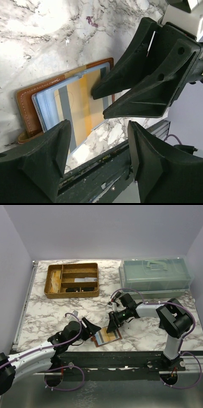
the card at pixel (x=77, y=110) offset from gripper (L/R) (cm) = 3 to the left
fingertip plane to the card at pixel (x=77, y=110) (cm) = 5
